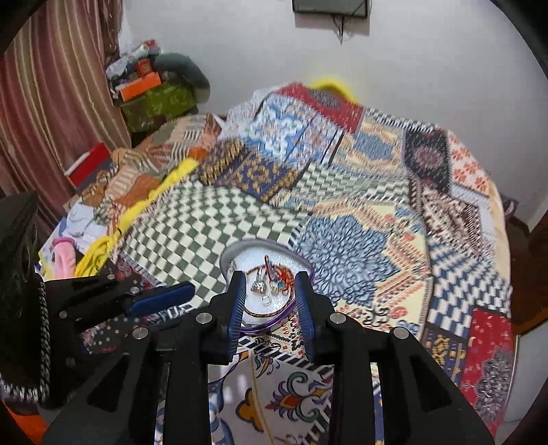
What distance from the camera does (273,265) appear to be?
0.221 metres

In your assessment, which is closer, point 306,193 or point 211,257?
point 211,257

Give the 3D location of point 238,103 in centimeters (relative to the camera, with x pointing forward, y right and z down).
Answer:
(136.2, -20.5, -90.0)

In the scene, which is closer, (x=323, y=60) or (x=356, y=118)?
(x=356, y=118)

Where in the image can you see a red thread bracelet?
(286, 274)

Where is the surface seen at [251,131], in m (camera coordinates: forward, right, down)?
(0.418, -0.032, -0.202)

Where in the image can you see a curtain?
[51, 103]

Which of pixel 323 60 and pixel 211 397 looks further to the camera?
pixel 323 60

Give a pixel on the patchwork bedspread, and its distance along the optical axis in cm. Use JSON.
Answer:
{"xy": [377, 223], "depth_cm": 25.5}

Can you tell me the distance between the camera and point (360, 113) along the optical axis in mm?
550

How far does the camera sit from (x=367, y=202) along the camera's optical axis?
28.9cm

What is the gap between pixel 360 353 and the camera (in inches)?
2.25

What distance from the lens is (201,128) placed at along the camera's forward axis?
84.7 centimetres

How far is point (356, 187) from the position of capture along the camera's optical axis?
0.340m

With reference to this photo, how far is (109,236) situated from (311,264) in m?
0.572

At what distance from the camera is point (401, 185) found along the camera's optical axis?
304mm

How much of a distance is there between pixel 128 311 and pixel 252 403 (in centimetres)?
12.0

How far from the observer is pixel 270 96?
48.3 centimetres

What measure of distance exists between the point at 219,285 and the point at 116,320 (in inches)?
6.24

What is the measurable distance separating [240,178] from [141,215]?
0.670 ft
